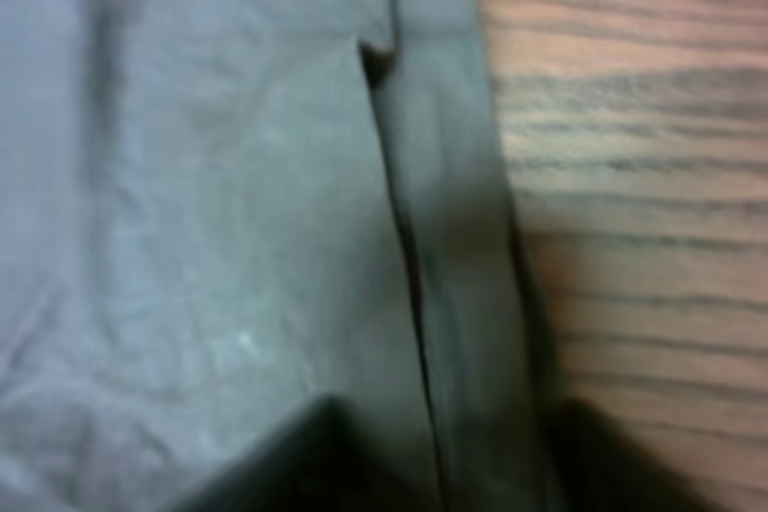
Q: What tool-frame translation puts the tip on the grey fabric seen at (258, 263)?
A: 1.8 inches to the left, 0.9 inches up, 1.0 inches forward
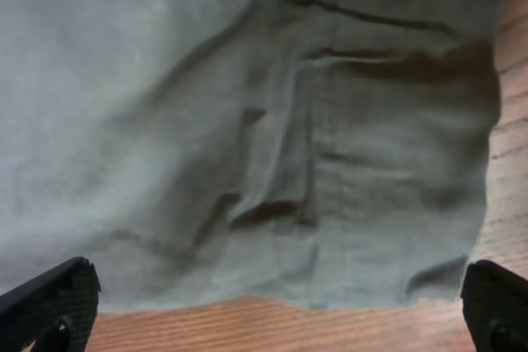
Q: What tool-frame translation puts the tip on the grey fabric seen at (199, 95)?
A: 1.0 inches to the left, 1.2 inches up, 1.9 inches forward
